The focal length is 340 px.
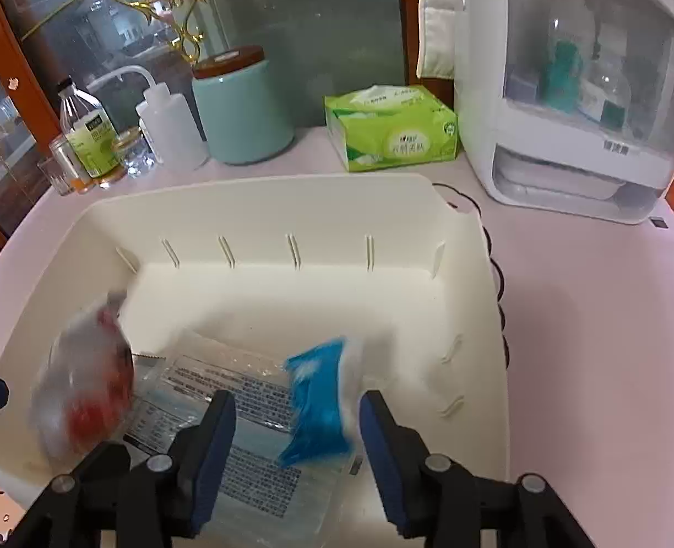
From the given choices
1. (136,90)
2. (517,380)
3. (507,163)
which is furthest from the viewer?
(136,90)

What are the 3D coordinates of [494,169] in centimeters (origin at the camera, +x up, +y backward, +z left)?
(10.1, -28.4, -15.0)

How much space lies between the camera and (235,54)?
32.2cm

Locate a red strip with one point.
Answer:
(86, 389)

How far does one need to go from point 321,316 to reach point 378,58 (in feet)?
1.214

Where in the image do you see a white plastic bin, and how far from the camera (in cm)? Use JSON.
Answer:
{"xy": [241, 202], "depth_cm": 23.3}

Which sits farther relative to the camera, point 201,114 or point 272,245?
point 201,114

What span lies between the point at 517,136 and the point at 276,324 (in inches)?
9.81

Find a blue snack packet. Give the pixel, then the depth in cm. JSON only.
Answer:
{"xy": [318, 406], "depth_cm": 15.8}

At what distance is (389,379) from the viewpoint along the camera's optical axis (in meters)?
0.213

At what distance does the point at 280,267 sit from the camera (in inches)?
10.97

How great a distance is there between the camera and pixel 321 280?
26.7 centimetres

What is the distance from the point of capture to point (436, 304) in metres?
0.242

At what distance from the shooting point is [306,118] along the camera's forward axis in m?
0.474

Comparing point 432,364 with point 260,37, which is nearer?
point 432,364

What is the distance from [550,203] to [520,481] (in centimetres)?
31.8

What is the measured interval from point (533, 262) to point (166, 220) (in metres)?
0.317

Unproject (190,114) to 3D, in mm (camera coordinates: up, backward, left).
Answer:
(212, -371, 180)

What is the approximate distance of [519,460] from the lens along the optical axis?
168 mm

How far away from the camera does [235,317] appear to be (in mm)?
255
